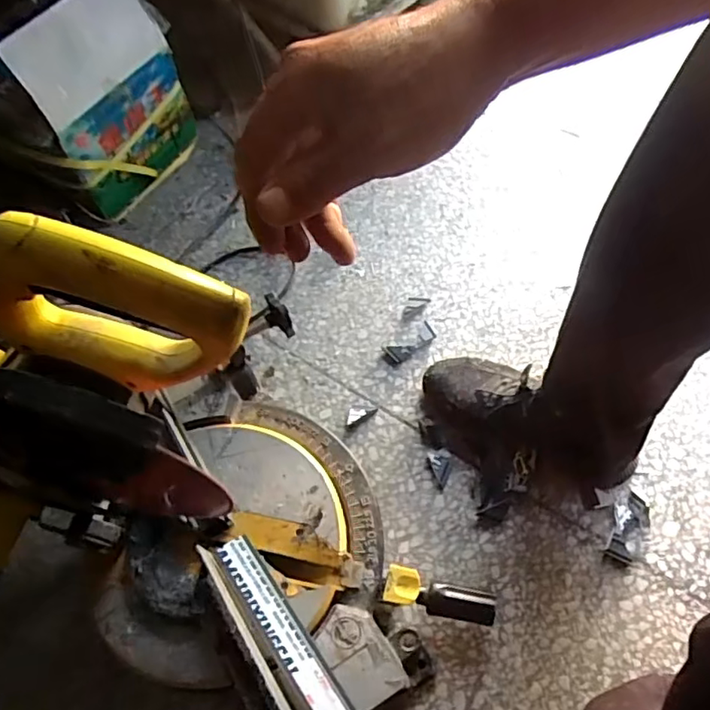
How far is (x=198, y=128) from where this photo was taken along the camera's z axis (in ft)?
3.320

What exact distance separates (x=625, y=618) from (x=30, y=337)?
24.39 inches

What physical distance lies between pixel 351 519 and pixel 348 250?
15.08 inches

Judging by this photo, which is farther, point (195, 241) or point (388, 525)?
point (195, 241)

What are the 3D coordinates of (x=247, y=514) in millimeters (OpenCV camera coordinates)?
(-113, 171, 614)

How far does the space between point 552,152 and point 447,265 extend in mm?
249

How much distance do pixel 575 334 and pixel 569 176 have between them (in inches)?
19.57

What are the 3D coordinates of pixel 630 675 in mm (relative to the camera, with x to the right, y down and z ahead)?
(288, 334, 569)

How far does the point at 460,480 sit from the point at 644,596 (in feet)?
0.780

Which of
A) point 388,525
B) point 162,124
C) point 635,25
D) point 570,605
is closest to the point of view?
point 635,25

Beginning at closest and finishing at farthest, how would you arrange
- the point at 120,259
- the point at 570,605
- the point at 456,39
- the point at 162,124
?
the point at 456,39, the point at 120,259, the point at 570,605, the point at 162,124

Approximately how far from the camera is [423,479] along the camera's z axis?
70.3 centimetres

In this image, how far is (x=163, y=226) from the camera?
2.988 ft

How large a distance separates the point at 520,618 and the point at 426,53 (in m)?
0.573

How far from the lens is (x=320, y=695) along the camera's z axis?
1.688ft

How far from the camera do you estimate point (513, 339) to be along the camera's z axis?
0.782m

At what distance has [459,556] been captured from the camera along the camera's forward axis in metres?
0.651

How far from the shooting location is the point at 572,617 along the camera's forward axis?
23.79 inches

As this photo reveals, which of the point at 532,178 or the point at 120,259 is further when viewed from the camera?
the point at 532,178

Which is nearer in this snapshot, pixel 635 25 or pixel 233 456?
pixel 635 25

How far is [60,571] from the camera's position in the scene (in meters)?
0.677

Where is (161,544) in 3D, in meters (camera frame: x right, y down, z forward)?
(-0.199, 0.197, 0.598)

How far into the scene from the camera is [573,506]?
66.6 cm
